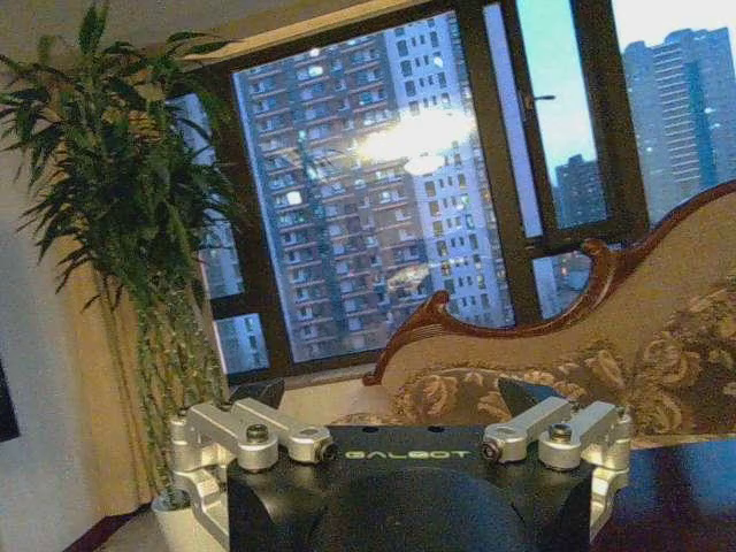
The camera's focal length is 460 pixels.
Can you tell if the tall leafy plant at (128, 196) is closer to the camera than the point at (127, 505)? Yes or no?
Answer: yes
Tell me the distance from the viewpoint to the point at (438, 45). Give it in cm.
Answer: about 223.7 centimeters
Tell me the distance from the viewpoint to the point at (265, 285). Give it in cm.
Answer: about 245.3 centimeters
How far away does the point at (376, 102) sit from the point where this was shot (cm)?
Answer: about 229.8 centimeters
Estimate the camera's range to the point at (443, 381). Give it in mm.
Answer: about 1380 millimeters
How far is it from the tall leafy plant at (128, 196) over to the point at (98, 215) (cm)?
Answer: about 11.2 centimeters
